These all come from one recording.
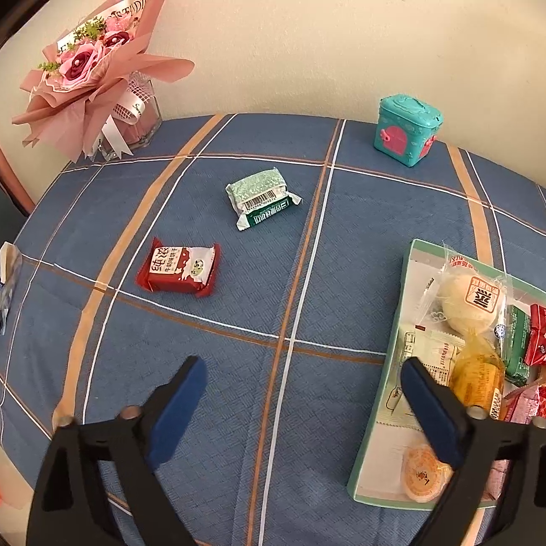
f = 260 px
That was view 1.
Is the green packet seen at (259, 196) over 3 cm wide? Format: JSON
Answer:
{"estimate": true}
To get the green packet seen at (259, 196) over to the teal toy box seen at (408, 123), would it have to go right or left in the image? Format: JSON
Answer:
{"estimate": "right"}
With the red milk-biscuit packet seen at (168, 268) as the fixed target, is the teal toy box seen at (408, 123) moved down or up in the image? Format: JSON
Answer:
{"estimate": "down"}
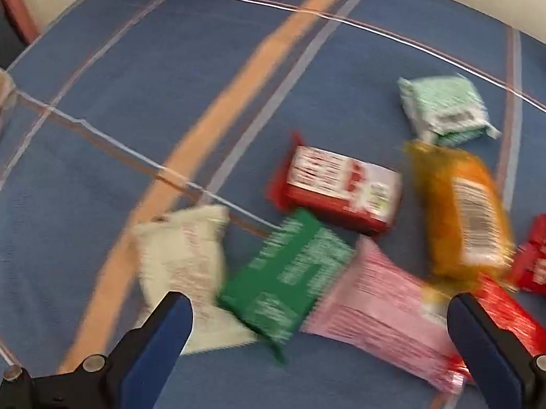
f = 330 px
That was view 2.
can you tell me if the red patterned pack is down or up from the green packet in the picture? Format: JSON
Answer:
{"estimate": "up"}
